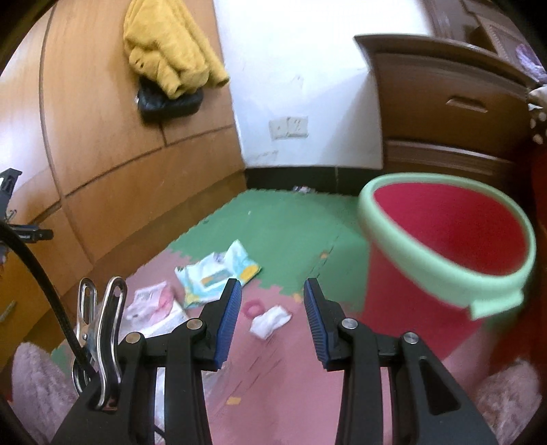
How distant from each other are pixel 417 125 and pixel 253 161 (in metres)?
0.810

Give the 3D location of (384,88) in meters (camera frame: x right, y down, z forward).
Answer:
(0.218, -0.278, 0.300)

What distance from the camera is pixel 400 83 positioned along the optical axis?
277 mm

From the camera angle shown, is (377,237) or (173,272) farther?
(173,272)

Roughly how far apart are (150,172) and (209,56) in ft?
1.427

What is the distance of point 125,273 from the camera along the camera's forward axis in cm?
58.2

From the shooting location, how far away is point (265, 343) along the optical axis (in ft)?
1.168

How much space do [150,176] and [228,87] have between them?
57.4cm

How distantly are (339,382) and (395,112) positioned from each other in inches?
19.68

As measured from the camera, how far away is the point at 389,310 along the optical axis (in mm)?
213

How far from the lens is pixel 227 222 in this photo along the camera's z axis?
806mm

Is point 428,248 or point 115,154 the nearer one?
point 428,248

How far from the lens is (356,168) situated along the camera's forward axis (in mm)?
774

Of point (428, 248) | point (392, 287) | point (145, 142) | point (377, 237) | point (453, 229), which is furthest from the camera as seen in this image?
point (145, 142)

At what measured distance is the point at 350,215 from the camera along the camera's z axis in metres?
0.702

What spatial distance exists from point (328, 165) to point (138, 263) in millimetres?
830

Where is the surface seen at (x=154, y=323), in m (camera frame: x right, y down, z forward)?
(-0.247, 0.195, 0.354)

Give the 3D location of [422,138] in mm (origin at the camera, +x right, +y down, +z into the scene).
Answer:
(300, -184, 315)

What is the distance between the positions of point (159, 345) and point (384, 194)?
30.1 centimetres

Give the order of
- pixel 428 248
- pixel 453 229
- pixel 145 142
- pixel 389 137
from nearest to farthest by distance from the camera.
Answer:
1. pixel 453 229
2. pixel 428 248
3. pixel 389 137
4. pixel 145 142

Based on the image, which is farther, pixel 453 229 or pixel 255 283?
pixel 255 283

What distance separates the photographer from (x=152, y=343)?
66 millimetres

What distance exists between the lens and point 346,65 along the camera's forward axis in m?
0.565
